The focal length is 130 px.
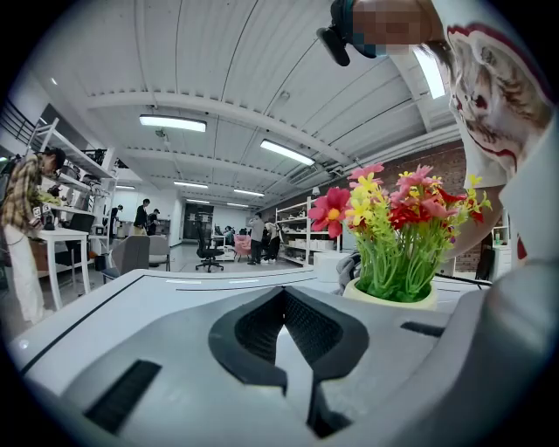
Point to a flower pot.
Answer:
(389, 298)

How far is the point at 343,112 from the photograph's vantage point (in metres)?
1.72

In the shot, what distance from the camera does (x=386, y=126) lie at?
1.75 metres

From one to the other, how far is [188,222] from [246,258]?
3.05m

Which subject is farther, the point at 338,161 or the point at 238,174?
the point at 238,174

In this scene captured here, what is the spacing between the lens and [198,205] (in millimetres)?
5160

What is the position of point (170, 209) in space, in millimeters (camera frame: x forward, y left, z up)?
(4462, 4512, 517)

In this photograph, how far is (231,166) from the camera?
3.60 metres

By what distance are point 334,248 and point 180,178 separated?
19.180ft

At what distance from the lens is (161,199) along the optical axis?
4.23 meters

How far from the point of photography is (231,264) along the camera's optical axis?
3598mm

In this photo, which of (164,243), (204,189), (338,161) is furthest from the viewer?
(204,189)

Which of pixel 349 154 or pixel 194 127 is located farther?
pixel 349 154

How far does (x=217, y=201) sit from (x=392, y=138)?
618.0 centimetres

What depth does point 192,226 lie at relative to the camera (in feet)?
16.64

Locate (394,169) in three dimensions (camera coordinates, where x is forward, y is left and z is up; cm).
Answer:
(219.4, -238.8, 110.3)

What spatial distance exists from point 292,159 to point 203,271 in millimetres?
3574

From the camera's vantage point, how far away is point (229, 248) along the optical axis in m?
4.00
